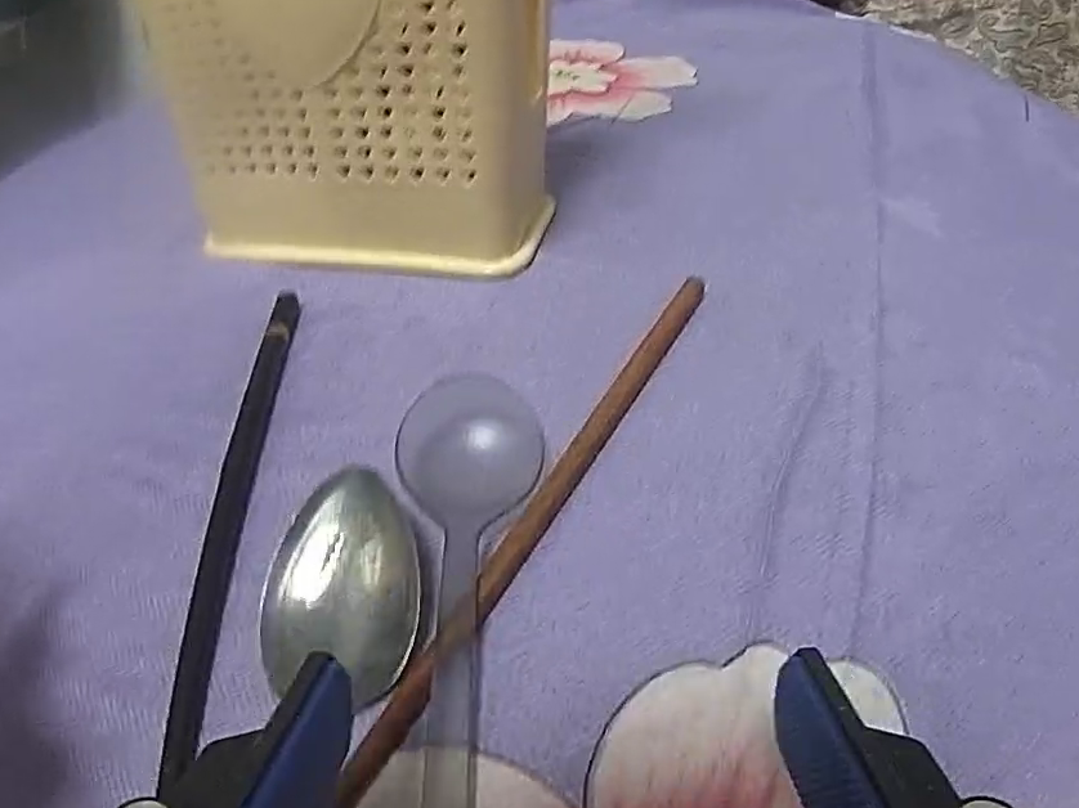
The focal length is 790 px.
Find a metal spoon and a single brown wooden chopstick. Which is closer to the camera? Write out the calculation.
Metal spoon: pixel (343, 588), depth ≈ 15.1 cm
Single brown wooden chopstick: pixel (549, 505), depth ≈ 18.6 cm
Compare the depths: 15.1 < 18.6
Closer to the camera: metal spoon
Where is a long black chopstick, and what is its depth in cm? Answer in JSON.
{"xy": [228, 505], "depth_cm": 18.7}
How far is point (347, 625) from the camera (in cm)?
14.9
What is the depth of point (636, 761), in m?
0.14
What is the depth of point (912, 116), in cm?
38.1
